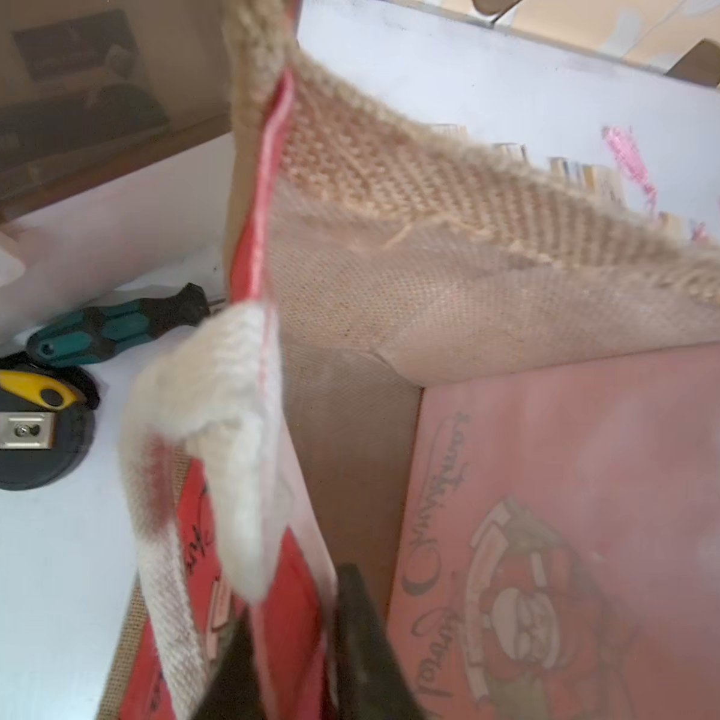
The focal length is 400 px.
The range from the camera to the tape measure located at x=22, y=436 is 8.5 in.
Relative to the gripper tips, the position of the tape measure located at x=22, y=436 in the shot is higher.
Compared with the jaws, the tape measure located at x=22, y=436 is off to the left.
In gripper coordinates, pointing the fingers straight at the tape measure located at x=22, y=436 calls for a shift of 6.2 in to the left and 1.7 in down.
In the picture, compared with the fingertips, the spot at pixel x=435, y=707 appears lower.
